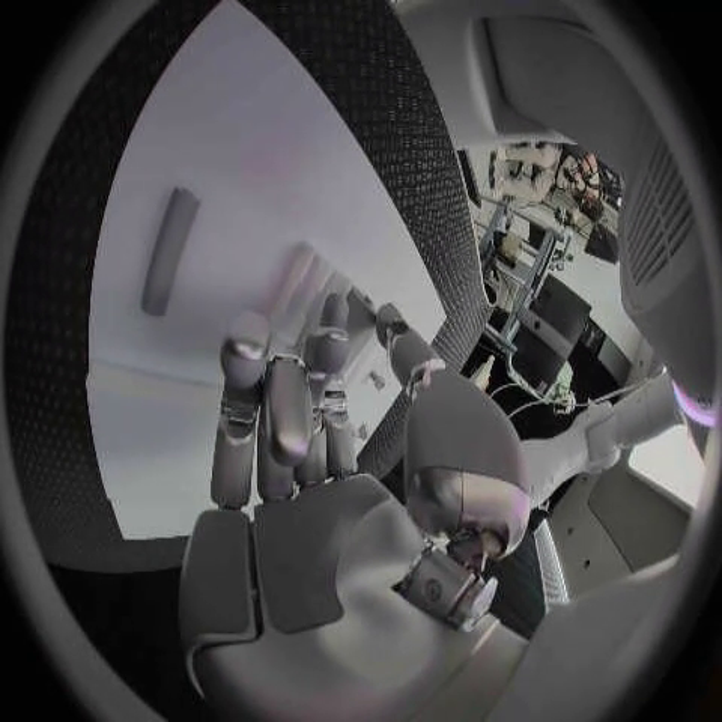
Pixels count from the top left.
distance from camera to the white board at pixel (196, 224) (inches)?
3.0

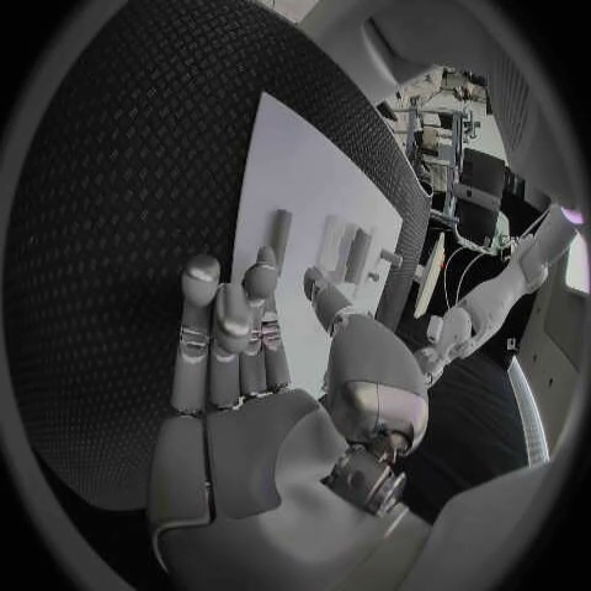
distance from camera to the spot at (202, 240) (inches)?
4.9

